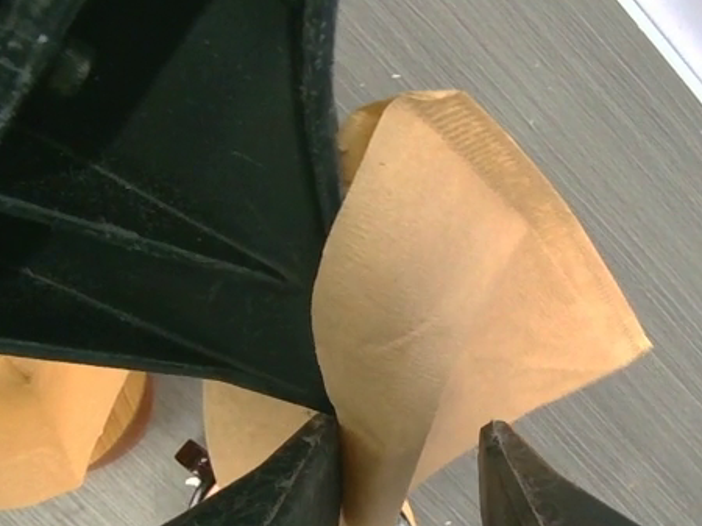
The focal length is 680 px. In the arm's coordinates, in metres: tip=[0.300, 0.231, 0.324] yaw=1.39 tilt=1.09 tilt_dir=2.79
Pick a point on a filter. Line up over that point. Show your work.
Filter: pixel (456, 302)
Going straight down, the gripper lands at: (408, 430)
Error right in the image ≈ -0.002 m
Error up in the image ≈ 0.020 m
Image right, in the arm's axes = (cos(yaw), sin(yaw)) = (cos(1.39), sin(1.39)) = (0.180, 0.984)
Image up, in the arm's axes = (-sin(yaw), cos(yaw)) = (-0.984, 0.180)
Move = error right * image right + error up * image up = -0.002 * (0.180, 0.984) + 0.020 * (-0.984, 0.180) = (-0.020, 0.002) m
Target = tip + move = (0.300, 0.231) + (-0.020, 0.002) = (0.280, 0.233) m
Length of the move = sqrt((-0.020)^2 + 0.002^2) = 0.02010 m
Lined up before moving (within 0.02 m)? 0.02010 >= 0.02, so no
